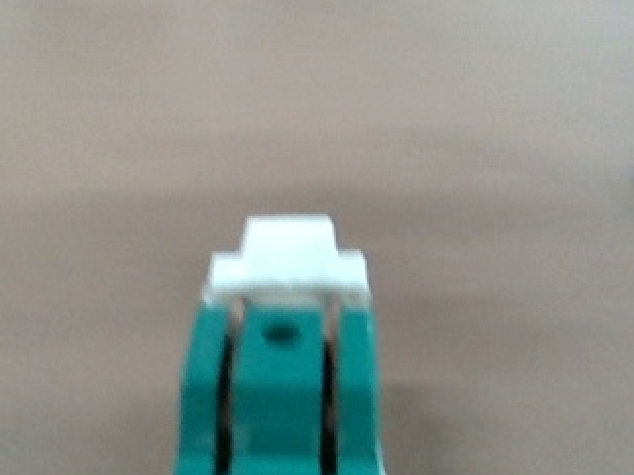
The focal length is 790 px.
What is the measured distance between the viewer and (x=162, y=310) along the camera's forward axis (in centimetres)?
25.9

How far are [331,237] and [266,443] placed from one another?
7.0 centimetres

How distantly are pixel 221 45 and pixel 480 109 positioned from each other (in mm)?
174

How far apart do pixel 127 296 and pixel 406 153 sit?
154mm

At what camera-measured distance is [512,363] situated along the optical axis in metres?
0.237

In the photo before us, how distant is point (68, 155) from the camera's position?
363 mm

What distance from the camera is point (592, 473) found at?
19.9cm

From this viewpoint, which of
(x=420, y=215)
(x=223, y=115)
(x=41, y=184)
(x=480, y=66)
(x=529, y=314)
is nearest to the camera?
(x=529, y=314)

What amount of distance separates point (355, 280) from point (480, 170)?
0.177m

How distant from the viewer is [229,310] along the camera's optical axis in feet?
0.583

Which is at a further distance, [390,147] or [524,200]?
[390,147]

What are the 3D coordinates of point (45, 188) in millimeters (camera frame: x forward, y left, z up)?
(335, 116, 21)

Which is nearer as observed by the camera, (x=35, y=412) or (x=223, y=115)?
(x=35, y=412)

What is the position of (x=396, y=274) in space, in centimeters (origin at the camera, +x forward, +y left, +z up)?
(28.0, -2.7, -1.3)

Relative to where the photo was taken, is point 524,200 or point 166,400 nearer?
point 166,400

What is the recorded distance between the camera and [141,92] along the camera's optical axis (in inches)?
16.94

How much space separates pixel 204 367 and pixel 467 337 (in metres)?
0.113

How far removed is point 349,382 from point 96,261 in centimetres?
15.5

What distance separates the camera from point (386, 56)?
0.481 meters

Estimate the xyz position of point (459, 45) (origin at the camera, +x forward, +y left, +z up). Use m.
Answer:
(0.494, -0.085, 0.113)

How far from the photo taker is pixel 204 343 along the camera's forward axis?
166 mm

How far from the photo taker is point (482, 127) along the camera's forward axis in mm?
391

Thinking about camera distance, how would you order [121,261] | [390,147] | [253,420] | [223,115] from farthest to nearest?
[223,115]
[390,147]
[121,261]
[253,420]
